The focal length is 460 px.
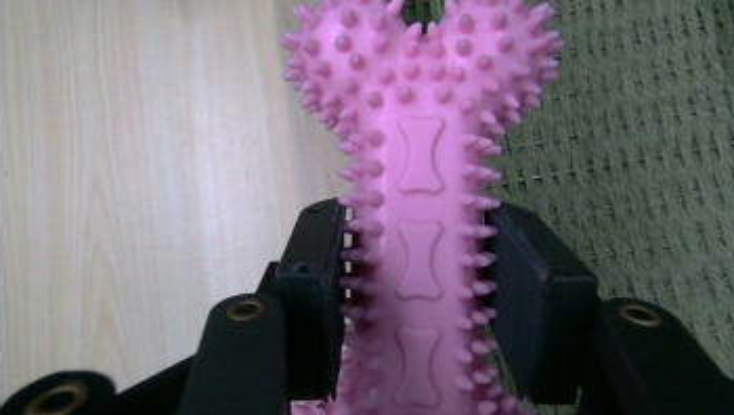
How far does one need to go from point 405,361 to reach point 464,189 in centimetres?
3.0

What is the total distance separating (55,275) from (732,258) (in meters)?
0.41

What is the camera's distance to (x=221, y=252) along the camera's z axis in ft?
0.93

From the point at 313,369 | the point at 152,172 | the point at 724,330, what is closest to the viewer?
the point at 313,369

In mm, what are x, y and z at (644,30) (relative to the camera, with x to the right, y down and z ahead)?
(174, -111, 281)

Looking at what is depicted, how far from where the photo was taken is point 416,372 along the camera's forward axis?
2.92 inches

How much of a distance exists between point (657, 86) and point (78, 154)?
37.3 cm

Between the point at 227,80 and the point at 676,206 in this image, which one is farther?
the point at 227,80

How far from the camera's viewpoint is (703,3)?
11.05 inches

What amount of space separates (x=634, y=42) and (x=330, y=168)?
0.21 meters

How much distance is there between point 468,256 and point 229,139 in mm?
250

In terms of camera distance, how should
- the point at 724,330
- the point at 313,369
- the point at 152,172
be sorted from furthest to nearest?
the point at 152,172 > the point at 724,330 > the point at 313,369

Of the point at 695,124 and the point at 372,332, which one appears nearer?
the point at 372,332

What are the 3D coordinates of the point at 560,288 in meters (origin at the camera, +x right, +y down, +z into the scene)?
(0.028, 0.011, 0.065)

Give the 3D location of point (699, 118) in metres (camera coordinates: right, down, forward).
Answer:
(0.199, -0.053, 0.270)

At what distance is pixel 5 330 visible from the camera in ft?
0.94

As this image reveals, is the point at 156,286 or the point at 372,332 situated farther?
the point at 156,286

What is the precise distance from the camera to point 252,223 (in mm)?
286

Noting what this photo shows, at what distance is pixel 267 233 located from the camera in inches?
11.17

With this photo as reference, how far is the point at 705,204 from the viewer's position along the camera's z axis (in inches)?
10.29

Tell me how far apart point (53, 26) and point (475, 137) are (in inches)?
14.25

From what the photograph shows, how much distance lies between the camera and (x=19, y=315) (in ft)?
0.94

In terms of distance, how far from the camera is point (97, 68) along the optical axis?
12.31 inches
